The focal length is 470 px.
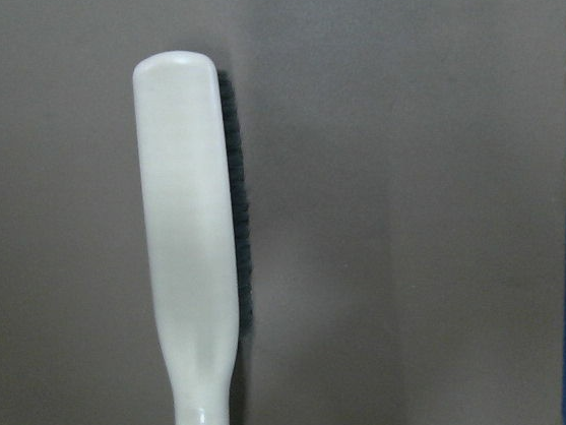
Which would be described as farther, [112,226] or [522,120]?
[112,226]

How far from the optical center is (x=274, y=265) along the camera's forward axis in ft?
0.86

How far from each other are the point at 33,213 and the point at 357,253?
0.628 feet

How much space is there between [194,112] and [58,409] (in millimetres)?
196

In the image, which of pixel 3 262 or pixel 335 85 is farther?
pixel 3 262

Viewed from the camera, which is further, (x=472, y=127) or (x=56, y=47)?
(x=56, y=47)

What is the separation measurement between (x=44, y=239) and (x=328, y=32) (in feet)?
0.67

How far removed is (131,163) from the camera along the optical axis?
0.27 metres

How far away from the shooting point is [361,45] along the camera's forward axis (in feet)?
0.84

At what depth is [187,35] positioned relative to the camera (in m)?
0.26

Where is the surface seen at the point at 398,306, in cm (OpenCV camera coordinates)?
(6.3, 5.1, 25.7)

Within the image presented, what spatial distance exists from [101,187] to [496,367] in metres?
0.24

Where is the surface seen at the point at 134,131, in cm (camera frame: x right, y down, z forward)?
(-8.5, -4.7, 26.8)

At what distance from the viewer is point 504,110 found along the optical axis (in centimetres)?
24.9

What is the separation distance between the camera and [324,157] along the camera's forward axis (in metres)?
0.26

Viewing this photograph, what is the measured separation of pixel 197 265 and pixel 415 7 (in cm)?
17.7

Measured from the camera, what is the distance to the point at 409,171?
0.834 ft

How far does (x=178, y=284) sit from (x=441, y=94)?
169 millimetres

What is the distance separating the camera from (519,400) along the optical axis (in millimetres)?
252

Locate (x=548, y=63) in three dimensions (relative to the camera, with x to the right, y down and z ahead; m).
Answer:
(0.137, -0.077, 0.246)

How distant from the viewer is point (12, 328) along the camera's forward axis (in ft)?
0.92
